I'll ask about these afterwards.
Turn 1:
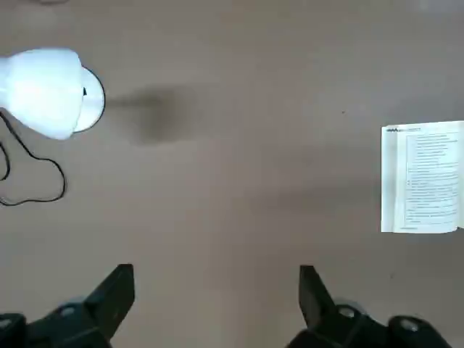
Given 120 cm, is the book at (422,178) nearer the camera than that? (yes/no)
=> yes
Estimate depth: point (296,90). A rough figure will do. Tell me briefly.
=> 60 cm from the camera.
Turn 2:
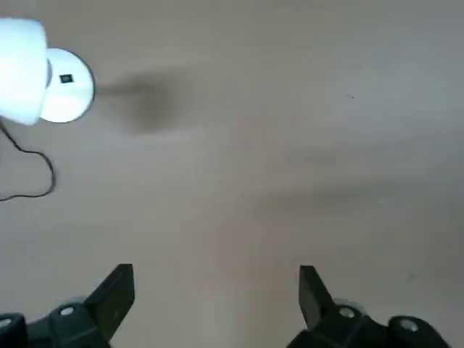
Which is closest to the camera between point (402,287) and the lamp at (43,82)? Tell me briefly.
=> The lamp at (43,82), by the look of it.
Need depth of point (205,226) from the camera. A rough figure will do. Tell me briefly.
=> Looks like 59 cm.
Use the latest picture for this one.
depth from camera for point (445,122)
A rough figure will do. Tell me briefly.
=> Looks like 55 cm.
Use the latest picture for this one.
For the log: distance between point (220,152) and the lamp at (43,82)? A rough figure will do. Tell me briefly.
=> approx 33 cm
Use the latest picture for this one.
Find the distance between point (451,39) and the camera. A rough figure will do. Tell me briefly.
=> Roughly 53 cm from the viewpoint.
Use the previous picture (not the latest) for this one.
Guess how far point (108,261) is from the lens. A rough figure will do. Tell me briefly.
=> Point (108,261) sits about 64 cm away.
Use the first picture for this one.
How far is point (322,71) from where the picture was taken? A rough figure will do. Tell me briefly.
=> 59 cm, roughly.
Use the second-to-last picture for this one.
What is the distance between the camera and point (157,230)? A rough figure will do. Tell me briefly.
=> Estimated at 63 cm.
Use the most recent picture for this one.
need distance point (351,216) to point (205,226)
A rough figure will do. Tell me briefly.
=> Close to 30 cm.
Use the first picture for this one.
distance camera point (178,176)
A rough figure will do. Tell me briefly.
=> About 62 cm from the camera.
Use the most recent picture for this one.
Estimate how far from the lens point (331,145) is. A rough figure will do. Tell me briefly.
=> It's about 56 cm away.
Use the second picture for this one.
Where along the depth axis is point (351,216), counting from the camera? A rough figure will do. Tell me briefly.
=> Maybe 58 cm.
